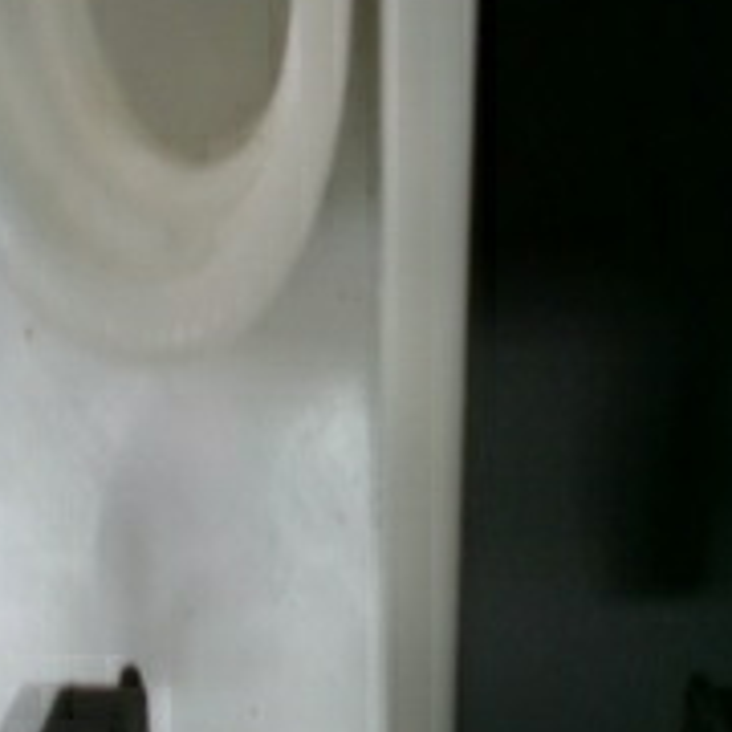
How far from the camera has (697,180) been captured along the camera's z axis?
92mm

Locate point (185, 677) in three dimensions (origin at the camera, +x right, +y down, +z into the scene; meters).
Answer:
(-0.031, 0.030, 0.110)

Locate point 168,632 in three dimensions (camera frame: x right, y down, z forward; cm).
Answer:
(-3.3, 2.5, 10.8)

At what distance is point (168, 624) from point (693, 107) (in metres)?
0.092

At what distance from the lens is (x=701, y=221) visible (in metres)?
0.093

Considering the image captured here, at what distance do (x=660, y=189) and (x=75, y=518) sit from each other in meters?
0.094

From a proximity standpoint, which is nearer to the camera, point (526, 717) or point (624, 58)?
point (624, 58)

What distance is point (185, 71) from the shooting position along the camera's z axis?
0.088 meters

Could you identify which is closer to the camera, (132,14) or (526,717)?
(132,14)

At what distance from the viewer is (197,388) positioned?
0.325 feet

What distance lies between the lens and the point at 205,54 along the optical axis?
88mm

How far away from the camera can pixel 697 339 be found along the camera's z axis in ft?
0.319

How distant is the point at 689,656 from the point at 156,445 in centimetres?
9.0

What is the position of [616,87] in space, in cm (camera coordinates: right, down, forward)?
(3.4, -2.2, 8.9)

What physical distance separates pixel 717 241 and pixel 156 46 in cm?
8.1

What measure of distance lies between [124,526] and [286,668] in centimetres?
3.0

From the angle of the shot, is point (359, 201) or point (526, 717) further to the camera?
point (526, 717)

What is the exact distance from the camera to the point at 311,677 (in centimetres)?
11.0

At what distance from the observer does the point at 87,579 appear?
0.348ft

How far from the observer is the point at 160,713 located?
11.1 cm

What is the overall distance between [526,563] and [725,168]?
0.044 m
